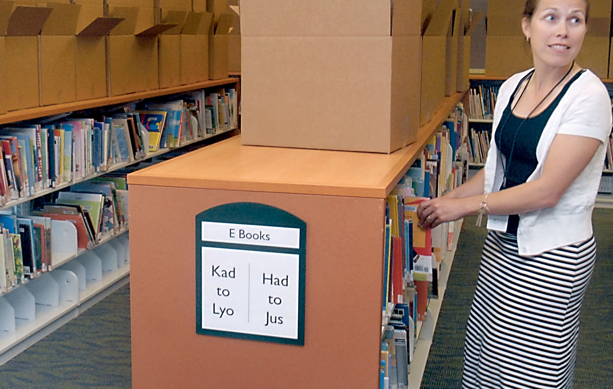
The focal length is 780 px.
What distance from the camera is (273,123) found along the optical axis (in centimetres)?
230

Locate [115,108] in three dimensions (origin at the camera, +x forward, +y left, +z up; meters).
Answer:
(4.43, 1.11, 0.50)

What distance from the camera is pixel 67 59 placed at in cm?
356

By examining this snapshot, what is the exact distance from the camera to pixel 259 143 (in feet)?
7.66

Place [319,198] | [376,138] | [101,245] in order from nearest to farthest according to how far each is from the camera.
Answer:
1. [319,198]
2. [376,138]
3. [101,245]

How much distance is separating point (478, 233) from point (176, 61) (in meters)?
2.41

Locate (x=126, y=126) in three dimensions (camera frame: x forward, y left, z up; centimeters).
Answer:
(419, 99, 37)

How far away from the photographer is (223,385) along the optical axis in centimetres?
195

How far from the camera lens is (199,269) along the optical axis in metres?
1.91

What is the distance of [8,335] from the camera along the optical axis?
3.31 meters

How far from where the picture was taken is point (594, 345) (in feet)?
12.0

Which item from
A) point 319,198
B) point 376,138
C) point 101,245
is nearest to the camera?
point 319,198

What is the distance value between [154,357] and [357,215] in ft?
2.15

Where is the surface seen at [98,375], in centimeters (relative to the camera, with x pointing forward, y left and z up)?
(314, 85, -74)

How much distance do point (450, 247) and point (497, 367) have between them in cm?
213

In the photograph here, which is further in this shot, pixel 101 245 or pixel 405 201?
pixel 101 245

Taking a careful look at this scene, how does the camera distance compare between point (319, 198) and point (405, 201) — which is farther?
point (405, 201)

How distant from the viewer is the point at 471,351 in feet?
7.47

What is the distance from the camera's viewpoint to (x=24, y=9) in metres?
3.11

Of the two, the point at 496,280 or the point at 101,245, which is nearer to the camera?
the point at 496,280

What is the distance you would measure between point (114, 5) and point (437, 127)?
1874 millimetres

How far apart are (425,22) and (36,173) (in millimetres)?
1828

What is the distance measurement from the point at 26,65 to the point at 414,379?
6.70ft
